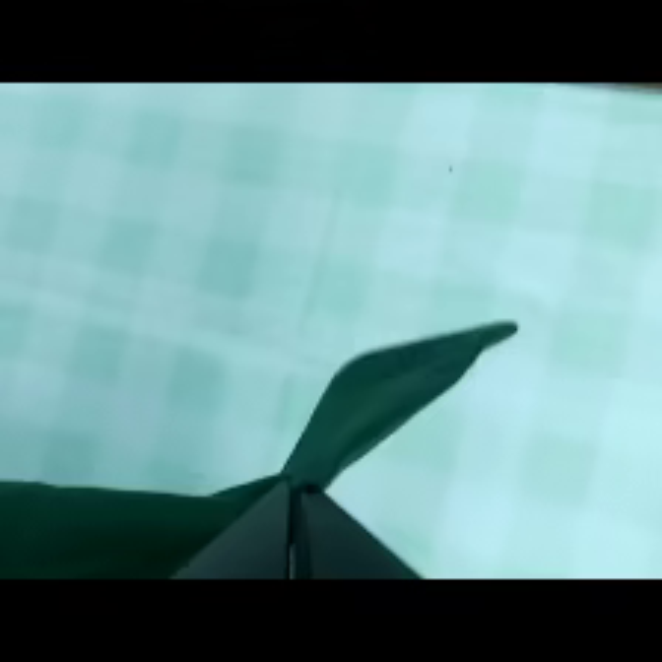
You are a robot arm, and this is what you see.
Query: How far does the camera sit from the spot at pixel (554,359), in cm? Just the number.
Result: 42.6
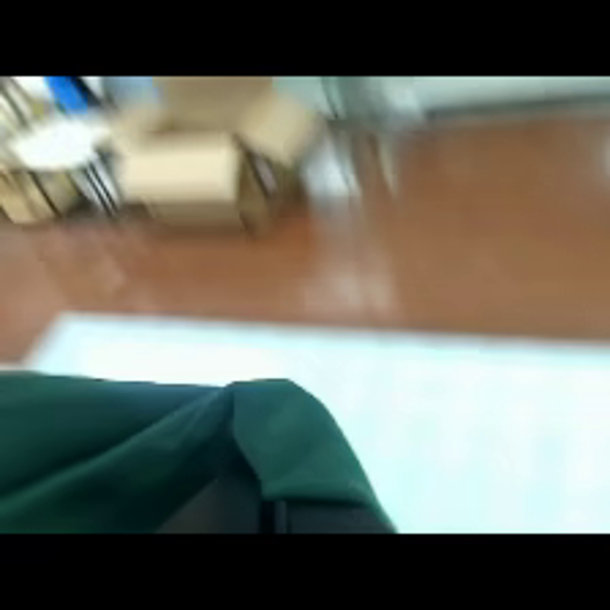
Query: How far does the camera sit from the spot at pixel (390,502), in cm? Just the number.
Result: 72.1
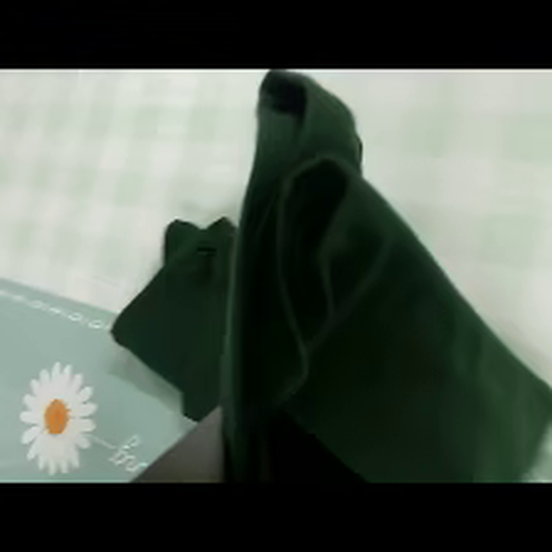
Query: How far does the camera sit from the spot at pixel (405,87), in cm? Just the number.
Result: 47.2
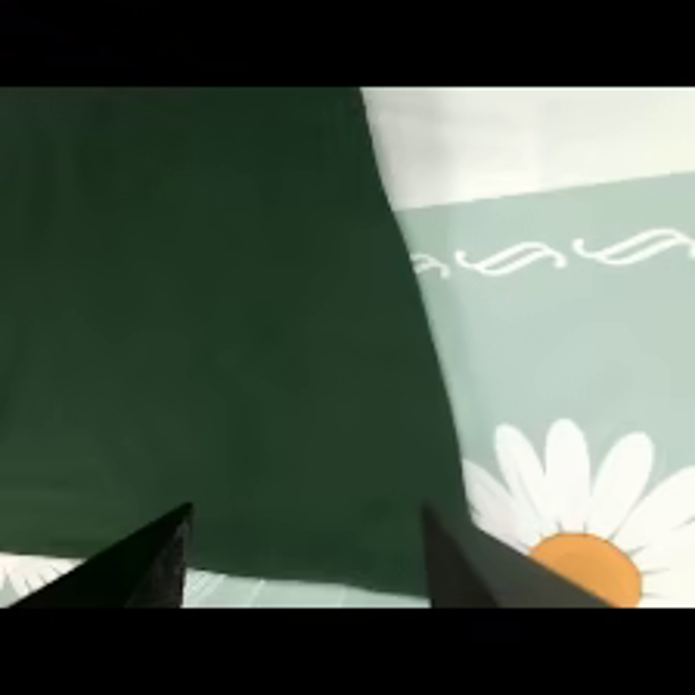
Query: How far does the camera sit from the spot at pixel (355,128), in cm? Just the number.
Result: 21.8
